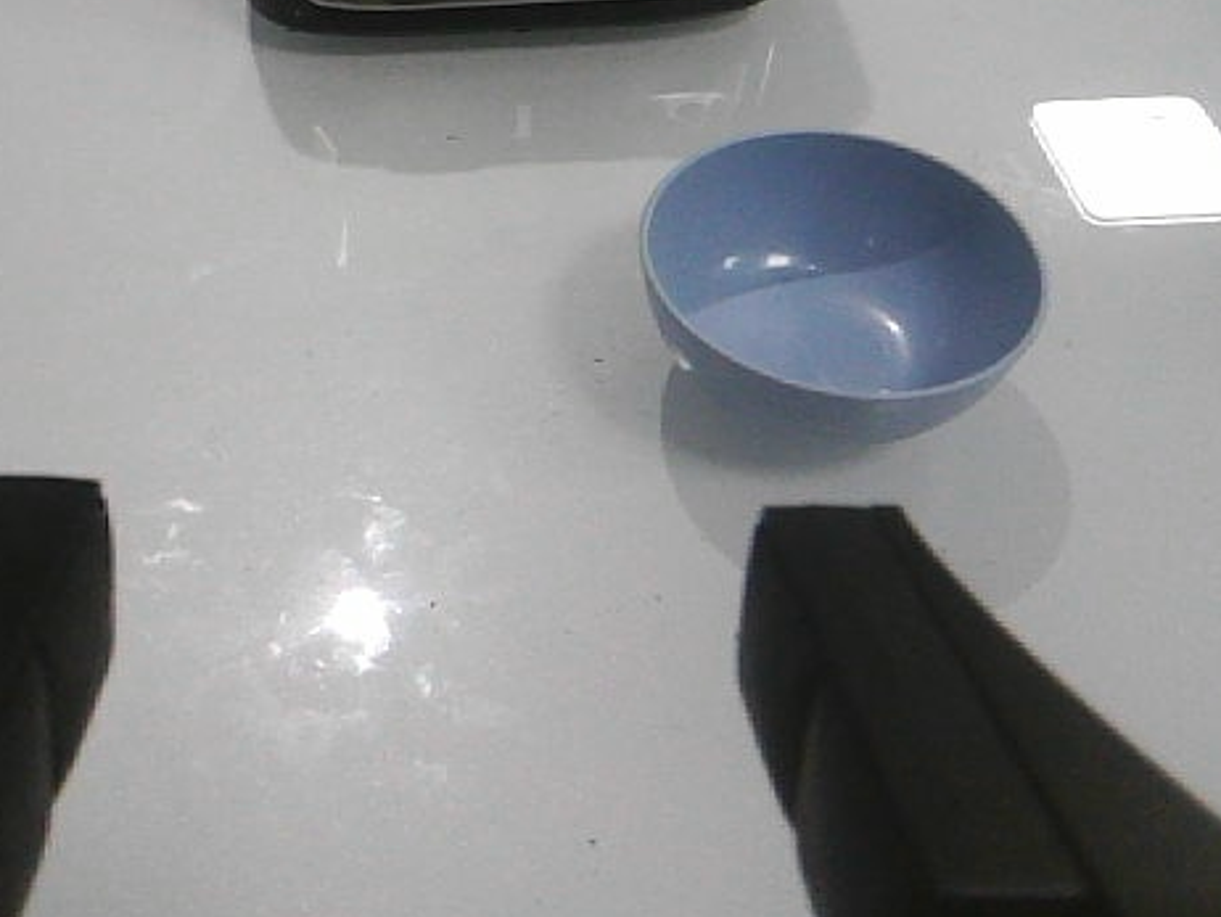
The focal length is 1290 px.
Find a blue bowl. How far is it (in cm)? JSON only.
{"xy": [849, 292], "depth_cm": 50.0}
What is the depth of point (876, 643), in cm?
8.8
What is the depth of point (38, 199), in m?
0.570
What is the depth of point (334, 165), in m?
0.581
